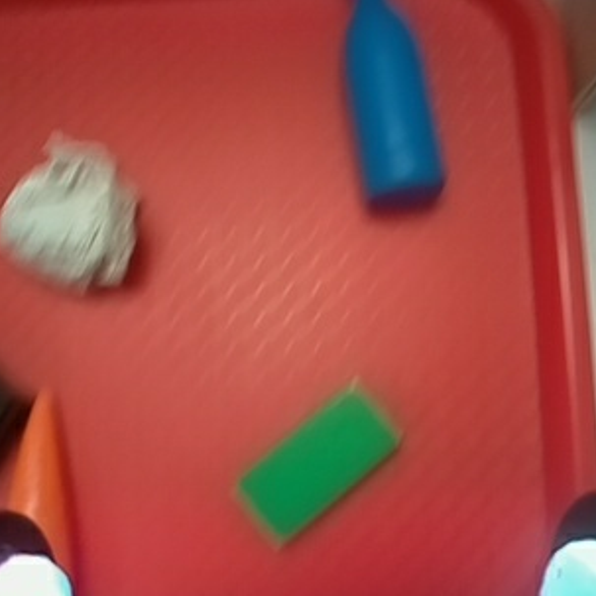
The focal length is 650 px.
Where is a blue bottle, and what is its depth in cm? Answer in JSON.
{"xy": [400, 156], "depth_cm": 24.0}
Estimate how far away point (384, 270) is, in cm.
26.6
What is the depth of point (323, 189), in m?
0.271
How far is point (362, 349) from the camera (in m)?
0.262
